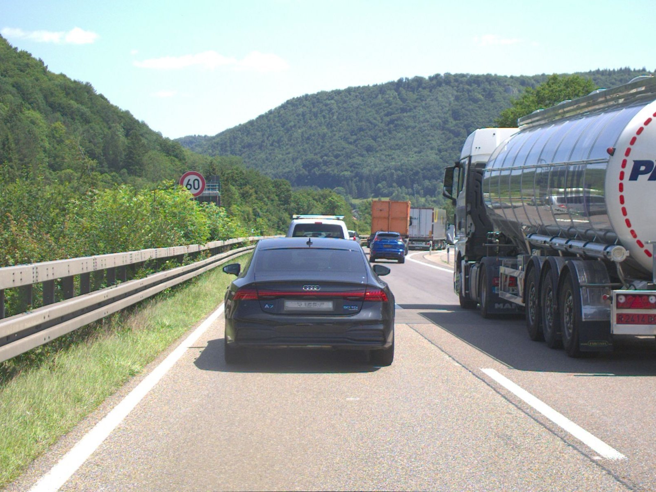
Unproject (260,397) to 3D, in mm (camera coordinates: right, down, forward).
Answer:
(-595, 1343, 12489)

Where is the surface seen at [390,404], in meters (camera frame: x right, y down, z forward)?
(0.53, 1.35, 12.01)

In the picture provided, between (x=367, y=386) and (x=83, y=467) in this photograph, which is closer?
(x=83, y=467)

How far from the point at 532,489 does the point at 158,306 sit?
14703 millimetres

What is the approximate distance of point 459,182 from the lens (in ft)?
94.6

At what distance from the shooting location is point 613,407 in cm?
1198

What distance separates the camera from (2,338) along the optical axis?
34.4 ft

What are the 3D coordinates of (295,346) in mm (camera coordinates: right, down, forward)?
(-329, 1021, 14399)

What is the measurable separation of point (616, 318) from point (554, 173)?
14.5ft

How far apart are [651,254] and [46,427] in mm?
7170

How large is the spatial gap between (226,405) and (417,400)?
1740 millimetres

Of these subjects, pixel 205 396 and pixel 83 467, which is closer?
pixel 83 467

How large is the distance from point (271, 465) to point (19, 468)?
5.24 ft

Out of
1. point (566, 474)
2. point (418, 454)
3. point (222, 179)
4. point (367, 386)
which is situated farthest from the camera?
point (222, 179)

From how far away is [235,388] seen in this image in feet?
43.9

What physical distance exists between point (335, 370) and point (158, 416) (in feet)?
13.4

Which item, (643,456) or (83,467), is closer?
(83,467)

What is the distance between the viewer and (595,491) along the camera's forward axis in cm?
820

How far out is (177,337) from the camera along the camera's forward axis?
18.5m

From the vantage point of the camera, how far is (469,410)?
11.8 meters

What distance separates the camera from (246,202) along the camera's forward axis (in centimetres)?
5883

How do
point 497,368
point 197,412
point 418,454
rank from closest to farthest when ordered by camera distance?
point 418,454, point 197,412, point 497,368

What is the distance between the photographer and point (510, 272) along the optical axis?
929 inches
